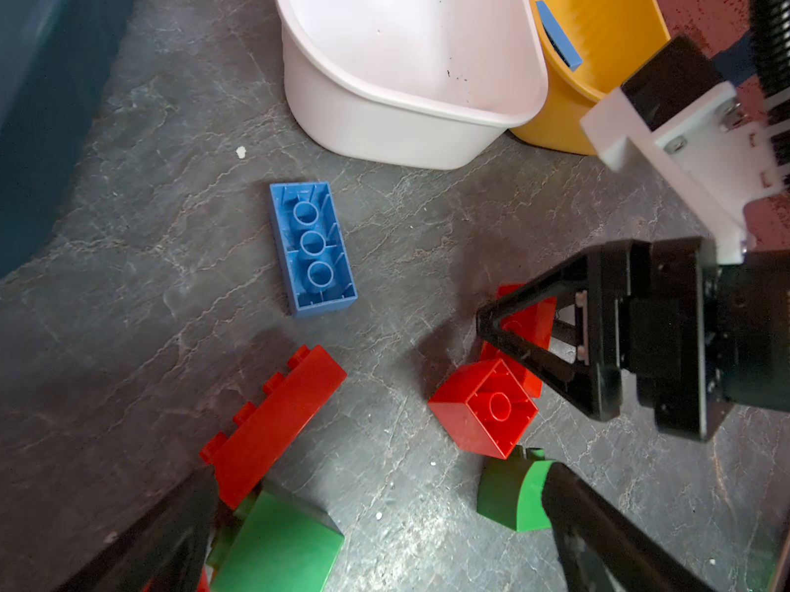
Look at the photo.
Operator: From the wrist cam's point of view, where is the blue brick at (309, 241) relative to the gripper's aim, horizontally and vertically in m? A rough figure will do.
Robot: 0.04 left, then 0.03 up
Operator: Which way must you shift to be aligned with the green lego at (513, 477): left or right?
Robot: right
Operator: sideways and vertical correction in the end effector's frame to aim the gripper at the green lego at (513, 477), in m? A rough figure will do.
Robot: 0.07 right, then 0.07 down
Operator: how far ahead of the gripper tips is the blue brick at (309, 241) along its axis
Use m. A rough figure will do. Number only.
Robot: 0.11
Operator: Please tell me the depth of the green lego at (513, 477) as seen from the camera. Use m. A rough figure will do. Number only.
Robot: 0.17
